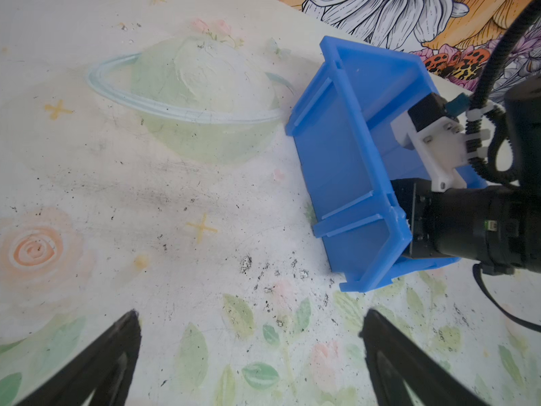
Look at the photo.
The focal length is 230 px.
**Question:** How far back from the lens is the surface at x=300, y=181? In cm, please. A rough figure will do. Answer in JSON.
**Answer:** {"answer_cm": 31}

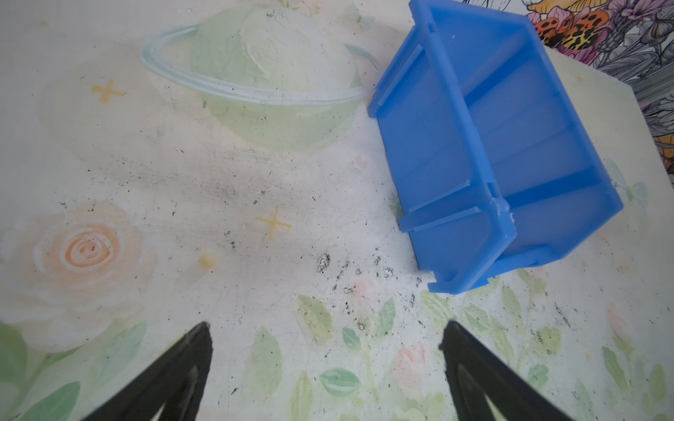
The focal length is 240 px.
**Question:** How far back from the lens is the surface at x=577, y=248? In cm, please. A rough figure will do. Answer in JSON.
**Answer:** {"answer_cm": 35}

